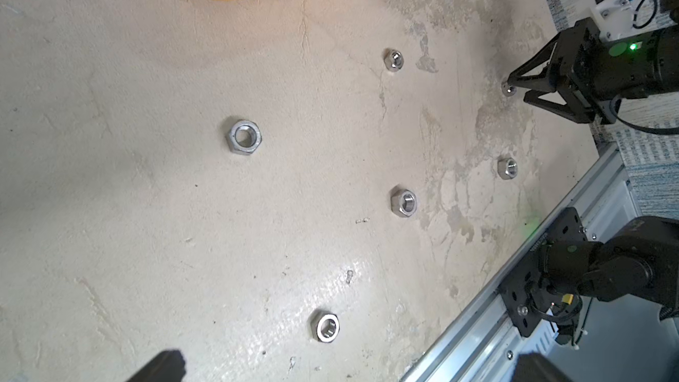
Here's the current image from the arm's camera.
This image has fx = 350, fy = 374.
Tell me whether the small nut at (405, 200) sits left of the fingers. no
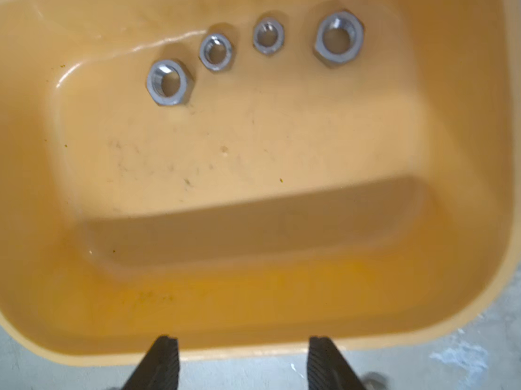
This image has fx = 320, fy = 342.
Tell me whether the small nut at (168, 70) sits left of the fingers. yes
